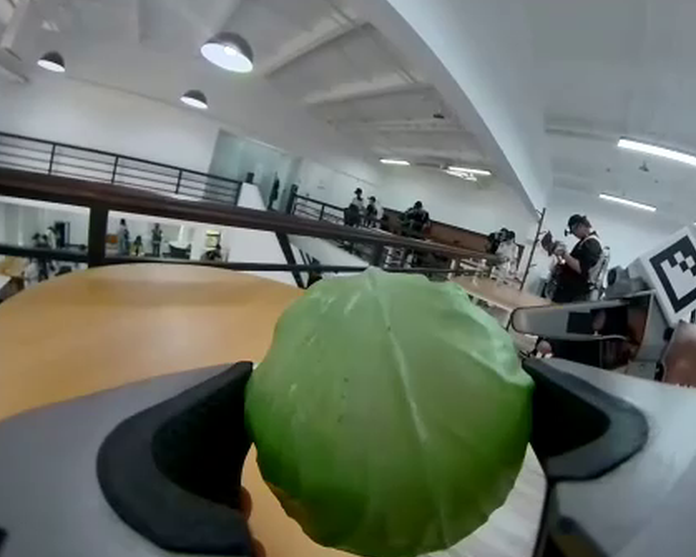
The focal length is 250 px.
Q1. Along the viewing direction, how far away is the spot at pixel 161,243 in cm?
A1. 555 centimeters

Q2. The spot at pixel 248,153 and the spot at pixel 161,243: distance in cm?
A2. 323 centimeters

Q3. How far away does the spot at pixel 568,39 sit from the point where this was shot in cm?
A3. 133 centimeters

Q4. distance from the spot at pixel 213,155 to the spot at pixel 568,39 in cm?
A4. 744 centimeters

